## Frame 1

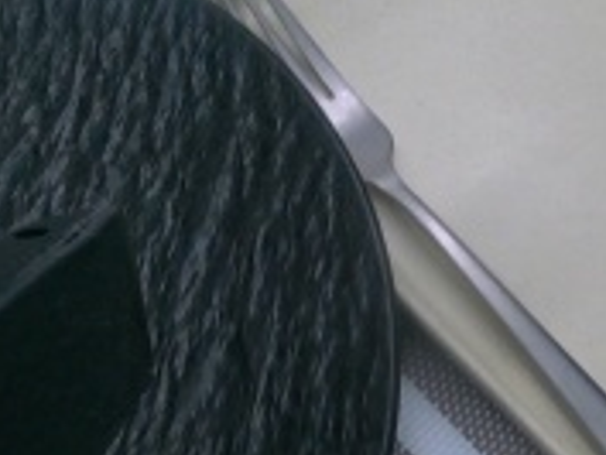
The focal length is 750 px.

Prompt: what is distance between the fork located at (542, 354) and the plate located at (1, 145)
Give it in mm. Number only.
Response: 129

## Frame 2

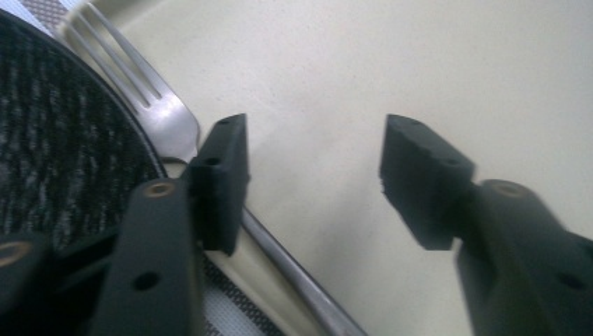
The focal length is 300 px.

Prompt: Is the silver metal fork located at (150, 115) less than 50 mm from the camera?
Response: no

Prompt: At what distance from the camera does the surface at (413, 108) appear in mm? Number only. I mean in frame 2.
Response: 149

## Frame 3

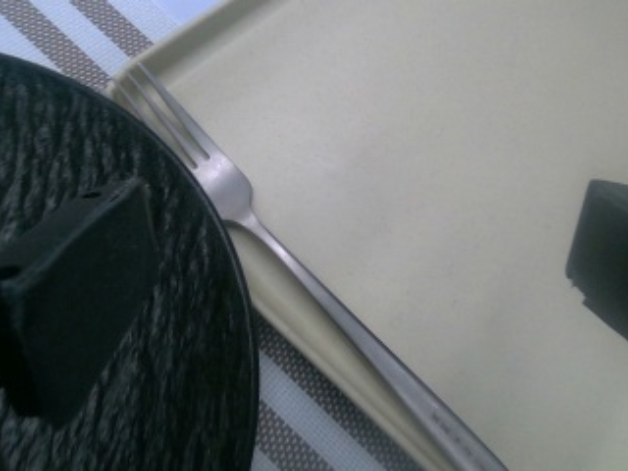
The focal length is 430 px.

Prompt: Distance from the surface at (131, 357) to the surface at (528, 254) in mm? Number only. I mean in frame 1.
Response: 118

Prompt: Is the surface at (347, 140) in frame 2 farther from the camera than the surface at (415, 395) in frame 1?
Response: no

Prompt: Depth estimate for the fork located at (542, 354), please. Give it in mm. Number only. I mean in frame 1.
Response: 164

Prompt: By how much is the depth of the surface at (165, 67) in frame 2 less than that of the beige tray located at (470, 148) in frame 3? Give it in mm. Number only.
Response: 51

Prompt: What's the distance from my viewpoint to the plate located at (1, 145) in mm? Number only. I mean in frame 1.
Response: 182

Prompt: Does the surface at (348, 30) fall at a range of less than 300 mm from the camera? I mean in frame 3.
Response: yes

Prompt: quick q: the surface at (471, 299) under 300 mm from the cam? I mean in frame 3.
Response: yes

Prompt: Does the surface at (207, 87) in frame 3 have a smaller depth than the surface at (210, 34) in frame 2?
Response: no

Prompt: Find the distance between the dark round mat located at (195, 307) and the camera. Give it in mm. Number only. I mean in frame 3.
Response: 130

